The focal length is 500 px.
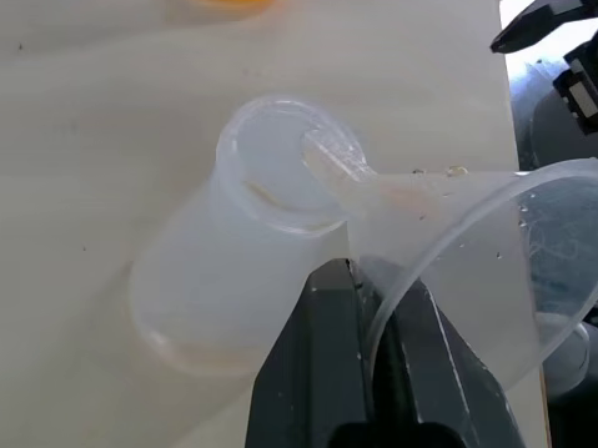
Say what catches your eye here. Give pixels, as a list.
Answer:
- funnel [490,253]

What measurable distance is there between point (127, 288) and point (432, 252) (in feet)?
0.69

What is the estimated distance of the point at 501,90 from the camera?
1.388ft

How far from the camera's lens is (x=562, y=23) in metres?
0.23

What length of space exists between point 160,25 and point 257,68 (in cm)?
7.0

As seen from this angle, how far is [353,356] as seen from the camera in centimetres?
6.2

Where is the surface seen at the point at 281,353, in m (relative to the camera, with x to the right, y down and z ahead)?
(-0.002, 0.018, 0.066)

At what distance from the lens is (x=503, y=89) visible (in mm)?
424

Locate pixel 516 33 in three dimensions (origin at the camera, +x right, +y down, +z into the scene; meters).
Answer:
(0.101, -0.089, 0.226)

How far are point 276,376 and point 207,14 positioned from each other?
1.130ft

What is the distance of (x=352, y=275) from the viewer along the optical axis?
83 millimetres

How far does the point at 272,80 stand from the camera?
1.145 feet

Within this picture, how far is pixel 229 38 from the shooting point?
1.159 feet

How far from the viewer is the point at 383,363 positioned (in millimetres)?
66
